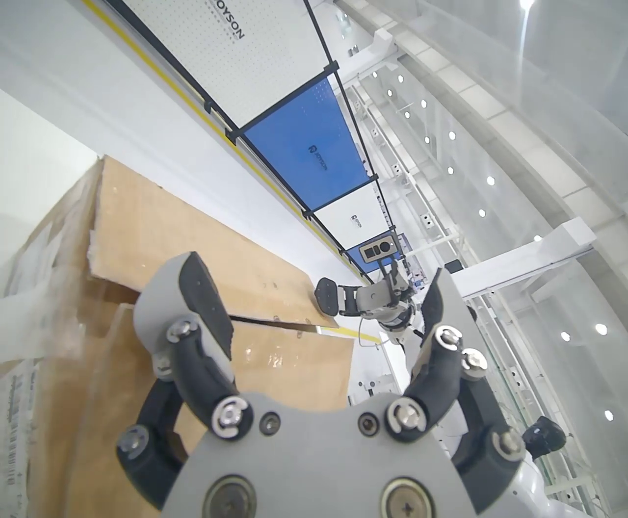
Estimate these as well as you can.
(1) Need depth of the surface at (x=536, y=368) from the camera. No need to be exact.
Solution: 5.1 m
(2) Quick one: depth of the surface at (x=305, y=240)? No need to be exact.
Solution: 3.2 m
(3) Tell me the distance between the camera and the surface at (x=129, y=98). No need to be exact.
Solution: 1.3 m
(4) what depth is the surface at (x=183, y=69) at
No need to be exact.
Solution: 1.7 m
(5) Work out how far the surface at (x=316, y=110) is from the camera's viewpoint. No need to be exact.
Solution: 2.2 m
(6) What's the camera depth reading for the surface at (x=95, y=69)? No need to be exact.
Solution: 1.1 m
